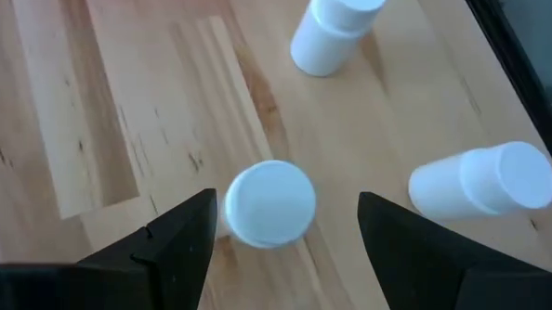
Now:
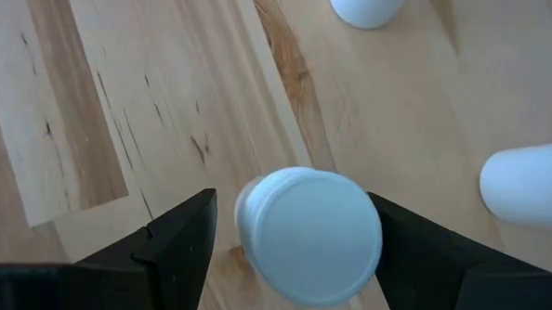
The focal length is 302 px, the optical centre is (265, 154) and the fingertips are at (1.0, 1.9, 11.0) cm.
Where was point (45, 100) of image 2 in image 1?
[79, 124]
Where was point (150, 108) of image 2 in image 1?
[158, 131]
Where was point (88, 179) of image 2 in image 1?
[109, 184]
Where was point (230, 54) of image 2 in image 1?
[219, 93]
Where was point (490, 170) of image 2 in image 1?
[417, 178]
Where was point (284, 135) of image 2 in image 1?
[259, 153]
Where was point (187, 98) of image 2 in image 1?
[186, 125]
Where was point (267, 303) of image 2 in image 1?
[245, 282]
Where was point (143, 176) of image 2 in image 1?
[151, 182]
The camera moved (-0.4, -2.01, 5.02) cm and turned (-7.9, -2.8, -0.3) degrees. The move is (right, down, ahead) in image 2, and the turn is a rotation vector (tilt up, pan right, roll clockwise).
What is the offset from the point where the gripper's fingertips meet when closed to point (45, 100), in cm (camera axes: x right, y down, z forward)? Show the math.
Same point in image 1: (79, 124)
Lens distortion: small
Without the rotation = (79, 124) rotated by (7.9, 2.8, 0.3) degrees = (95, 82)
Disparity in x = 95 - 45 = 50 px
Pixels from centre = 95 - 265 = -170 px
Depth = (focal length * move right - pixels from centre * move ahead) / disparity = (302 * (-0.4) - (-170) * 5.02) / 50 = (-120.8 - (-853.4)) / 50 = 732.6 / 50 = 14.7 cm
Right of the camera ~ -10.9 cm
Down from the camera ~ -2.7 cm
Offset = (right, down, depth) - fingertips = (-10.9, -2.7, 14.7) - (1.0, 1.9, 11.0) = (-11.9, -4.6, 3.7) cm
Between the fingers? no
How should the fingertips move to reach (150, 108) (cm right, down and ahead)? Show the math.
Same point in image 1: (158, 131)
Lens distortion: small
Without the rotation = (158, 131) rotated by (7.9, 2.8, 0.3) degrees = (173, 89)
Disparity in x = 173 - 150 = 23 px
Pixels from centre = 173 - 265 = -92 px
Depth = (focal length * move right - pixels from centre * move ahead) / disparity = (302 * (-0.4) - (-92) * 5.02) / 23 = (-120.8 - (-461.84)) / 23 = 341.04 / 23 = 14.8 cm
Right of the camera = (x - centre x) * depth / focal length = (150 - 265) * 14.8 / 302 = -5.6 cm
Down from the camera = (y - centre y) * depth / focal length = (108 - 154) * 14.8 / 302 = -2.3 cm
Offset = (right, down, depth) - fingertips = (-5.6, -2.3, 14.8) - (1.0, 1.9, 11.0) = (-6.6, -4.2, 3.8) cm
Between the fingers? no
